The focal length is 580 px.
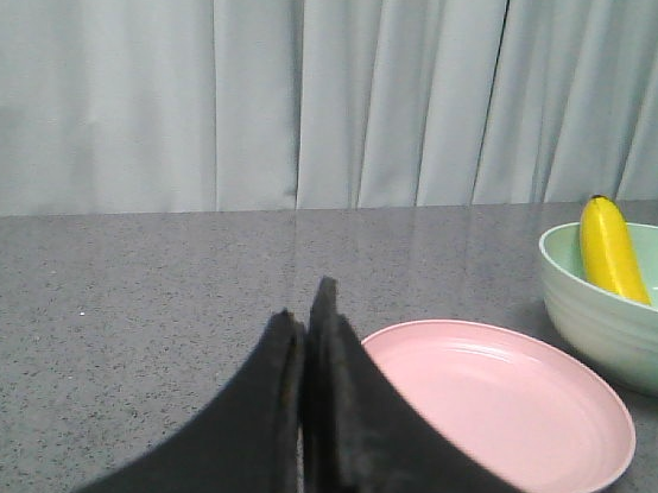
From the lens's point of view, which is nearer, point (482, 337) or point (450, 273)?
point (482, 337)

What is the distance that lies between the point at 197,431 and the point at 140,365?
0.43m

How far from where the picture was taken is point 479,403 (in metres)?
0.45

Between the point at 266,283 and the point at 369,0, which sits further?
the point at 369,0

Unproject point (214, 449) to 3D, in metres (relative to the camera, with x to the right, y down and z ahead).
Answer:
(-0.014, 0.024, 0.070)

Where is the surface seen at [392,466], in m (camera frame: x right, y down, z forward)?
(0.007, 0.025, 0.067)

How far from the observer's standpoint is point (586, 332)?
17.83 inches

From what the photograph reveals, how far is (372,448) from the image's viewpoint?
0.07 metres

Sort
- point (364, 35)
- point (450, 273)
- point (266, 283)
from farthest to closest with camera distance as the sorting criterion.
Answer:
point (364, 35), point (450, 273), point (266, 283)

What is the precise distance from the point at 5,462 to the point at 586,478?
36.2 cm

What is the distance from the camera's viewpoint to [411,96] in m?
0.85

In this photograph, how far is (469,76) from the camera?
849mm

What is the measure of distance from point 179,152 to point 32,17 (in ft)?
0.78

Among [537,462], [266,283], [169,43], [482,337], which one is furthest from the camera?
[169,43]

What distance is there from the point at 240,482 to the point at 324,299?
6.2 centimetres

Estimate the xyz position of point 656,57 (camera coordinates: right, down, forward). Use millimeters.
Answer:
(501, -290, 901)

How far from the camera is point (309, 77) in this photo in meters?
0.79

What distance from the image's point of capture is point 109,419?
1.358 feet

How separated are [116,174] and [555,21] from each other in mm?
664

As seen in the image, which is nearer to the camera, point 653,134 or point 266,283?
point 266,283

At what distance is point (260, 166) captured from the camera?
830 mm

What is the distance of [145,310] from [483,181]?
58.5cm

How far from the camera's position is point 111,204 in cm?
80.4
